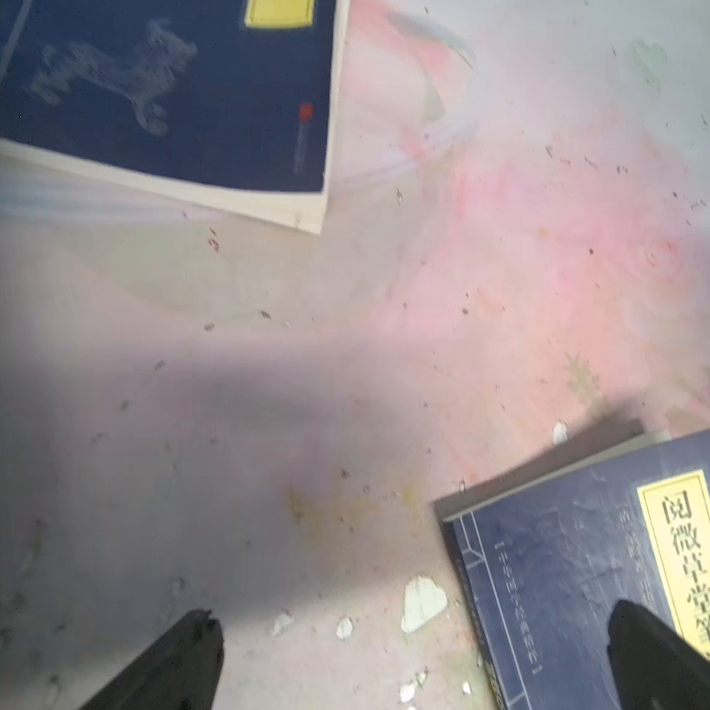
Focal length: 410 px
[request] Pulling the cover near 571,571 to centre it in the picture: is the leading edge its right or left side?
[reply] Left
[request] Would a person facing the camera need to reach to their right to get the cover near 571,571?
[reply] No
